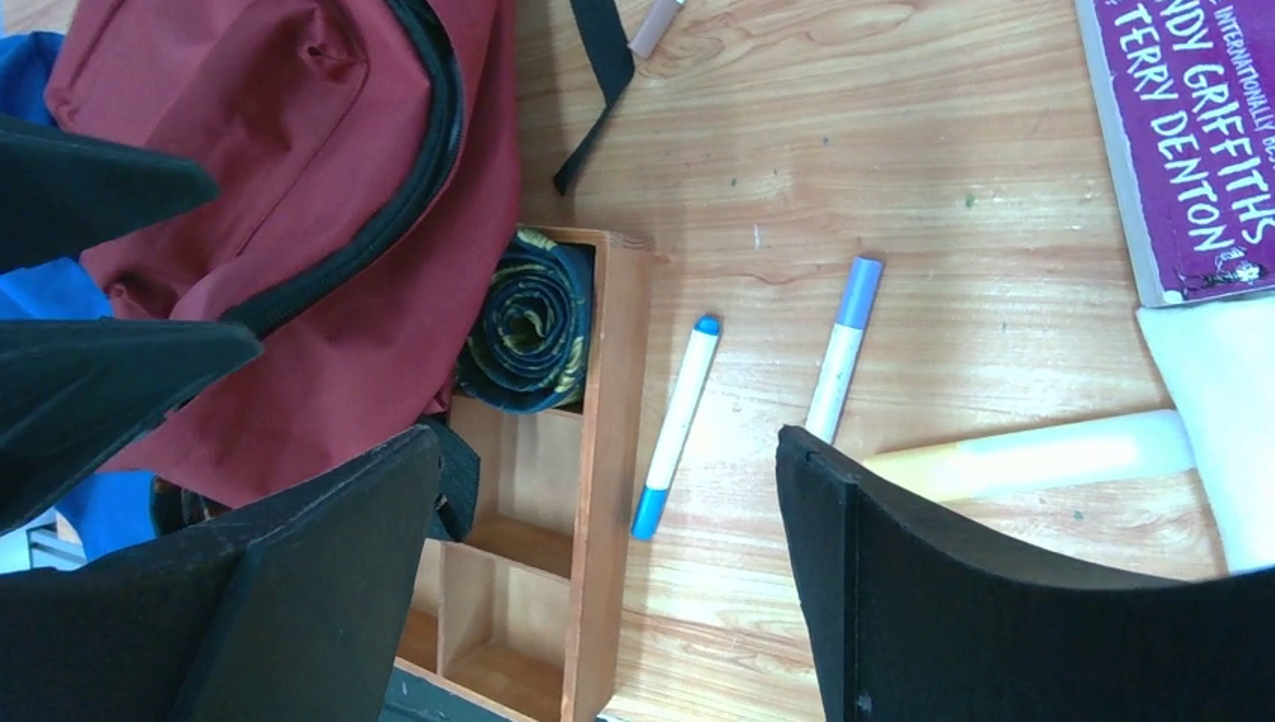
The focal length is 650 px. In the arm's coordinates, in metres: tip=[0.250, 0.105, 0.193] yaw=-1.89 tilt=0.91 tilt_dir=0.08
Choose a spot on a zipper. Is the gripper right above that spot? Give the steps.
Zipper: at (280, 301)
Spot straight below the gripper: (789, 382)
Gap right in the picture: about -0.126 m
Gap up in the picture: about 0.035 m
Picture right, in the arm's axes = (cos(yaw), sin(yaw)) = (cos(-1.89), sin(-1.89)) = (-0.314, -0.949)
Picture up, in the arm's axes = (-sin(yaw), cos(yaw)) = (0.949, -0.314)
Move = gap right * picture right + gap up * picture up = -0.126 * (-0.314, -0.949) + 0.035 * (0.949, -0.314) = (0.073, 0.109) m
New position = tip + move = (0.250, 0.105) + (0.073, 0.109) = (0.323, 0.214) m
Distance to move = sqrt(0.073^2 + 0.109^2) = 0.131 m
Lined up (within 0.02 m)? 0.131 >= 0.02, so no
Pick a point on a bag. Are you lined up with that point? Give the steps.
Bag: at (334, 101)
Spot straight below the gripper: (789, 382)
Gap right in the picture: about -0.213 m
Gap up in the picture: about 0.141 m
Picture right, in the arm's axes = (cos(yaw), sin(yaw)) = (cos(-1.89), sin(-1.89)) = (-0.314, -0.949)
Picture up, in the arm's axes = (-sin(yaw), cos(yaw)) = (0.949, -0.314)
Move = gap right * picture right + gap up * picture up = -0.213 * (-0.314, -0.949) + 0.141 * (0.949, -0.314) = (0.201, 0.158) m
New position = tip + move = (0.250, 0.105) + (0.201, 0.158) = (0.451, 0.263) m
Distance to move = sqrt(0.201^2 + 0.158^2) = 0.256 m
Lined up (within 0.02 m)? 0.256 >= 0.02, so no
